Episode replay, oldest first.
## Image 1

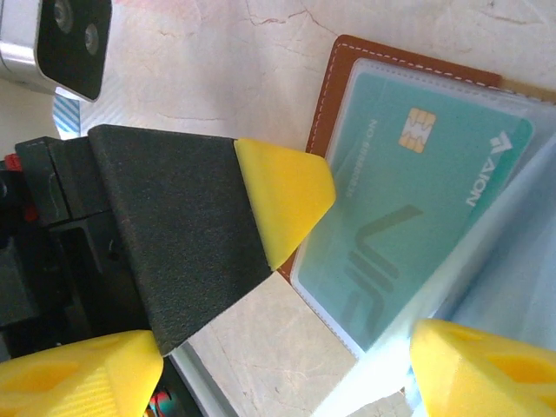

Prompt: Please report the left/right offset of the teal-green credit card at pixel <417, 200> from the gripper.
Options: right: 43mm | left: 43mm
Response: right: 43mm

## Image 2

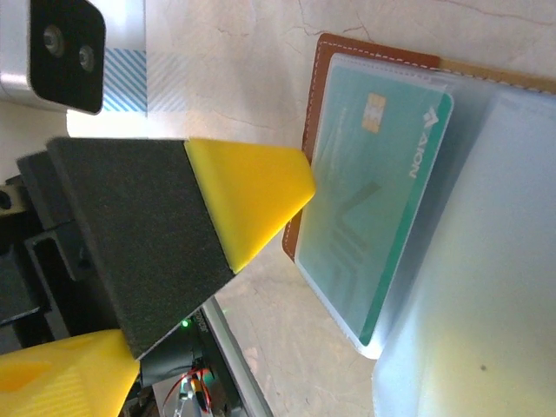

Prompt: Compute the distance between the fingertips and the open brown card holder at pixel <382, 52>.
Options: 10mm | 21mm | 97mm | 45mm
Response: 97mm

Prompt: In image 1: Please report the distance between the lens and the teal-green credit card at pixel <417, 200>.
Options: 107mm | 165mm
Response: 107mm

